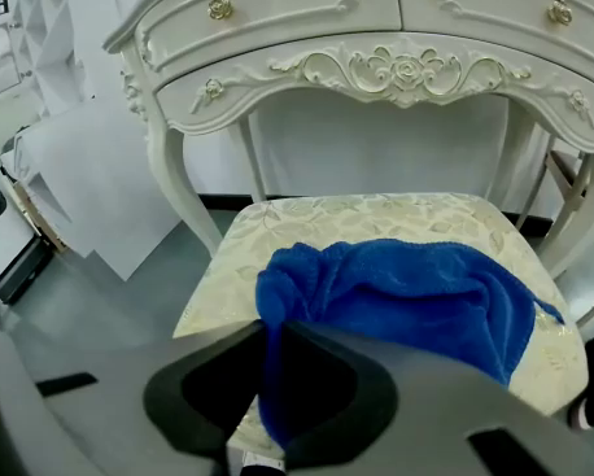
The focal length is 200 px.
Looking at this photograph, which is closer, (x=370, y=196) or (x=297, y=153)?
(x=370, y=196)

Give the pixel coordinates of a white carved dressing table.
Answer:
[375,17]

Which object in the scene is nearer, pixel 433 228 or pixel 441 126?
pixel 433 228

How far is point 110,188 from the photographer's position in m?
0.593

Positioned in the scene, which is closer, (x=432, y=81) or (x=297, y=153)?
(x=432, y=81)

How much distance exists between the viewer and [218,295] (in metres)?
0.143

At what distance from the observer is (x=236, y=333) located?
0.089 meters

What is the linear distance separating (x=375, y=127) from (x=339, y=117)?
0.411ft

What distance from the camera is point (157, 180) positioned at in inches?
14.40

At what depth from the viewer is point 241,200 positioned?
0.947 meters

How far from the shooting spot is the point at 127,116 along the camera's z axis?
57.7 centimetres

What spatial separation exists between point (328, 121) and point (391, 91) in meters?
0.474

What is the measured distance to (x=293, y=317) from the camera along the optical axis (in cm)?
11.1

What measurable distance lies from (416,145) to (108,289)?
4.743 ft

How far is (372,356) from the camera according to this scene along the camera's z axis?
0.234ft

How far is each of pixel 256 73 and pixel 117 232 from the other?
887 millimetres

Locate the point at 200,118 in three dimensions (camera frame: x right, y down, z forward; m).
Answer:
(-0.144, -0.181, 0.243)

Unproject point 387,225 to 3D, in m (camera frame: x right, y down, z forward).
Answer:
(0.083, -0.011, 0.175)
